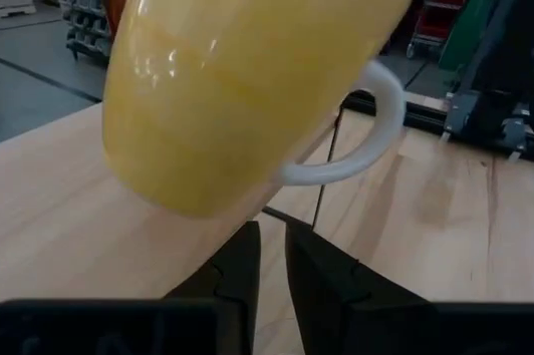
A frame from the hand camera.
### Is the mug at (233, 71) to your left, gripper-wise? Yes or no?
Yes

